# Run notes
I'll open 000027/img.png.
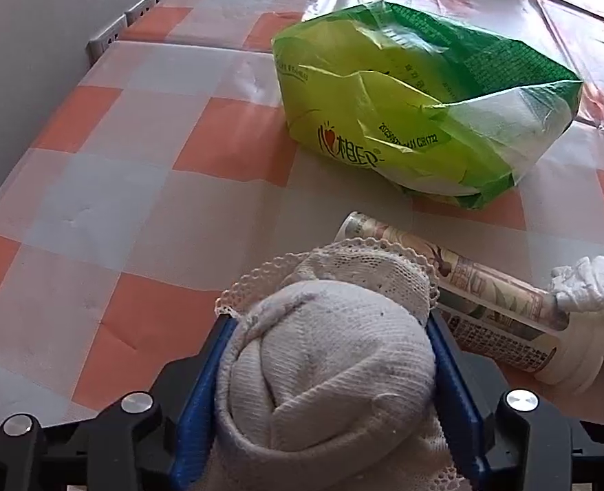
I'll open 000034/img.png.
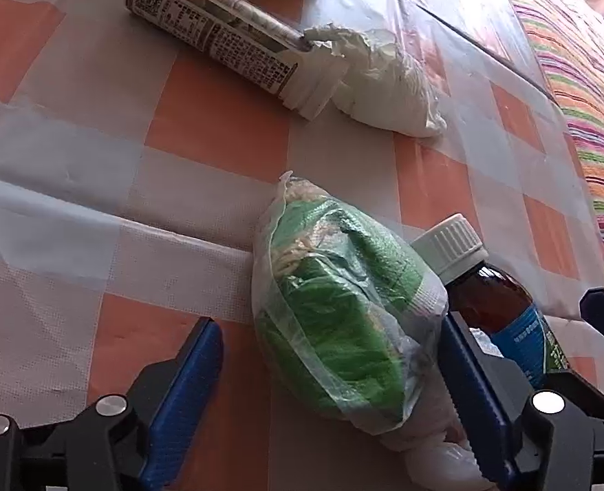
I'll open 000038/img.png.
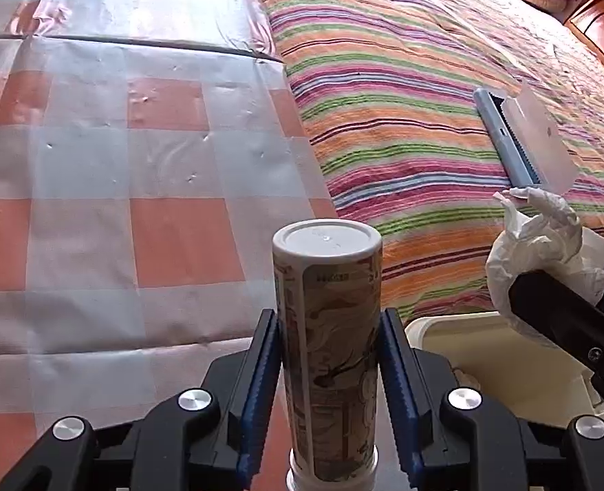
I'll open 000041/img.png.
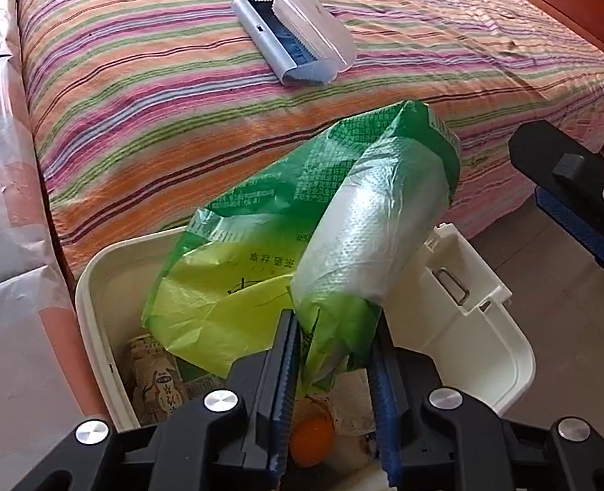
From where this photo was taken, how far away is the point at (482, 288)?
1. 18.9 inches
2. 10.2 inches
2
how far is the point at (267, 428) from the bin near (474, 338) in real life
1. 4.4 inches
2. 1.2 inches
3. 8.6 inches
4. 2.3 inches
3
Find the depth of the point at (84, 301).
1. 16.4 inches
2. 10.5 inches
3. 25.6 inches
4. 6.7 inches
4
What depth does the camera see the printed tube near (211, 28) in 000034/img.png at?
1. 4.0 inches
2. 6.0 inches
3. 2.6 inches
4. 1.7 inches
2
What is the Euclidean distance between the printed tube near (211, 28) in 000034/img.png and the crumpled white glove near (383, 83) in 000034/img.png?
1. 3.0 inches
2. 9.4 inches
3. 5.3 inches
1
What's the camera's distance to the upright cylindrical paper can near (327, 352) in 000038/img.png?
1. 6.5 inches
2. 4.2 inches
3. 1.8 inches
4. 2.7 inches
2
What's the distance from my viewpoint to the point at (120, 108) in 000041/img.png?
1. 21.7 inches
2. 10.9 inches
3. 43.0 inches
2
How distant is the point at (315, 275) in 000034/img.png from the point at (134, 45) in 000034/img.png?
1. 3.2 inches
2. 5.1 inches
2
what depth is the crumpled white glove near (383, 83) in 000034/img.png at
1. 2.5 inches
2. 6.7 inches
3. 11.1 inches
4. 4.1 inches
2
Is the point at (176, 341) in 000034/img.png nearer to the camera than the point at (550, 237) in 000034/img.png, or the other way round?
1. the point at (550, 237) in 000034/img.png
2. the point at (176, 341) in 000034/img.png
2
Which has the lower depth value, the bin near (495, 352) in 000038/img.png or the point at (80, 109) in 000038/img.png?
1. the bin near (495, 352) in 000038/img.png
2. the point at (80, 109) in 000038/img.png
2
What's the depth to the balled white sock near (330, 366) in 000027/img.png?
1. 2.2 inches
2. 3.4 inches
2
